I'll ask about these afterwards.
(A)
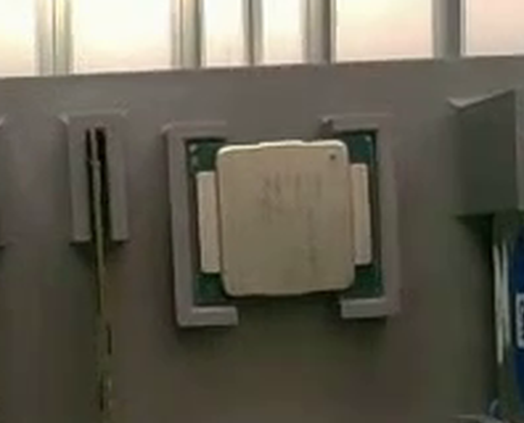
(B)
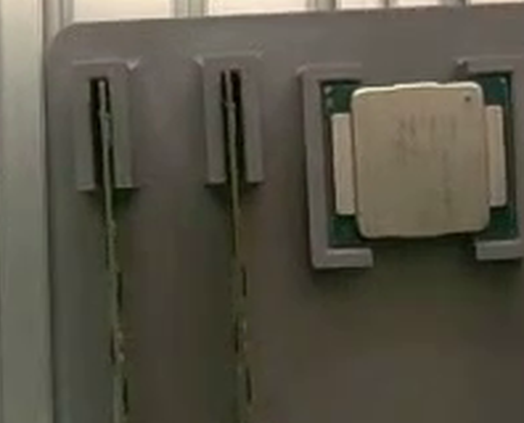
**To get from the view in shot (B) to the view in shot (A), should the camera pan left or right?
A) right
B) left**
A

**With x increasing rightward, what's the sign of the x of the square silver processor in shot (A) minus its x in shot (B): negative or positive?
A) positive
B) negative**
B

